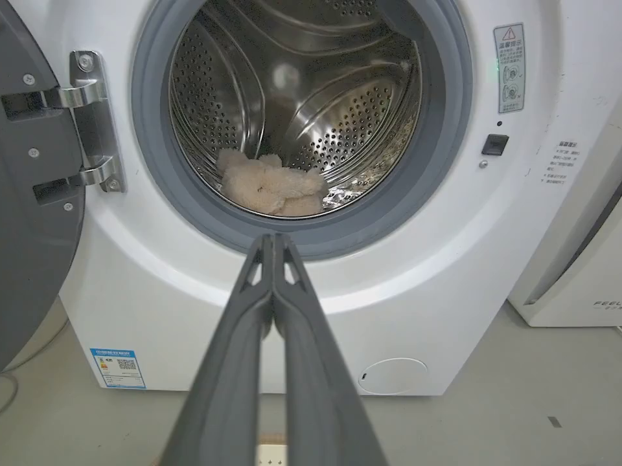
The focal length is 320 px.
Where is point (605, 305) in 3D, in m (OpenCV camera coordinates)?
(0.674, 0.166, 0.773)

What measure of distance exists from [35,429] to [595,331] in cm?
121.1

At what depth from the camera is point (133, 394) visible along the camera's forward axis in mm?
546

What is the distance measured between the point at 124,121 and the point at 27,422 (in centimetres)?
54.7

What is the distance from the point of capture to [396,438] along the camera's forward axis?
0.56 metres

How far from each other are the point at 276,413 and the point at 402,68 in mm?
694

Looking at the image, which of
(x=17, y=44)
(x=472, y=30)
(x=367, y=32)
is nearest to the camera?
(x=17, y=44)

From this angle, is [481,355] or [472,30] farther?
[481,355]

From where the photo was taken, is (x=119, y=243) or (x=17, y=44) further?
(x=119, y=243)

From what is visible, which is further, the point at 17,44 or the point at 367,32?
the point at 367,32

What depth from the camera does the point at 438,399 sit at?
629 millimetres

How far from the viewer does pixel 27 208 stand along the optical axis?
0.25 meters

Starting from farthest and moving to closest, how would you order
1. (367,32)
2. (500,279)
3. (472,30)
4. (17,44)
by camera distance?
(367,32)
(500,279)
(472,30)
(17,44)

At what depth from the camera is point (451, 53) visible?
295 millimetres

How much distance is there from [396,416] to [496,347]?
322mm

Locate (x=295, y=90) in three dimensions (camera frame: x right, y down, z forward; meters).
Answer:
(-0.033, -0.301, 0.664)

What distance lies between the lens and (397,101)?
69.3cm

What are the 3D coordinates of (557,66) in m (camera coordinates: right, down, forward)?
(0.225, -0.152, 0.299)

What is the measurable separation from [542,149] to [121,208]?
1.510 feet

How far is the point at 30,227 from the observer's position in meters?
0.26

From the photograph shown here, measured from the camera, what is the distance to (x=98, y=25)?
0.25 metres

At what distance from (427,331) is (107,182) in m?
0.47

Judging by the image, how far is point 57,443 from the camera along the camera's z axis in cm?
46.4
